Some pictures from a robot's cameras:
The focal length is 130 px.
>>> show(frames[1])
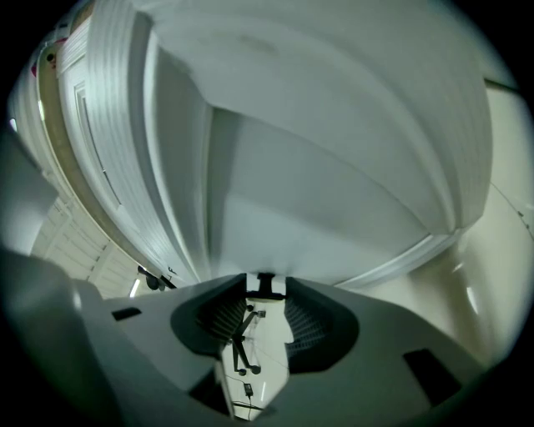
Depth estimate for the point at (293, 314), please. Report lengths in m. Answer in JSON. {"value_m": 0.079}
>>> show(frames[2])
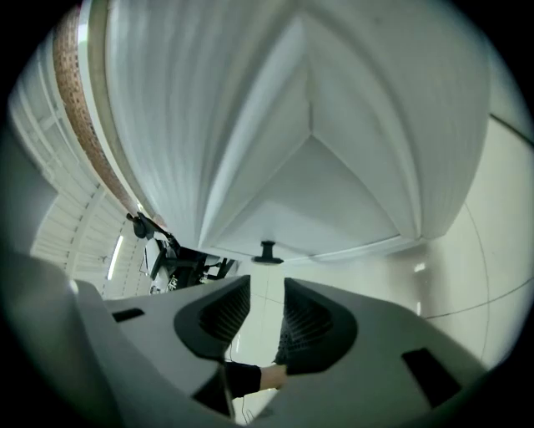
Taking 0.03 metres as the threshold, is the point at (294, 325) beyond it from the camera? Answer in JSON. {"value": true}
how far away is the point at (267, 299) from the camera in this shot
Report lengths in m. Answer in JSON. {"value_m": 0.604}
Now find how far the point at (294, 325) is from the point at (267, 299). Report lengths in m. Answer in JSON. {"value_m": 0.646}
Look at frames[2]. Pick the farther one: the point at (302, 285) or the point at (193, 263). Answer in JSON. {"value": "point at (193, 263)"}
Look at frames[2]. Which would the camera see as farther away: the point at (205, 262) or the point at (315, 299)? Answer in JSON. {"value": "point at (205, 262)"}
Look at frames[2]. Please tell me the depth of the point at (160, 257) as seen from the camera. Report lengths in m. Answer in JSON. {"value_m": 0.673}
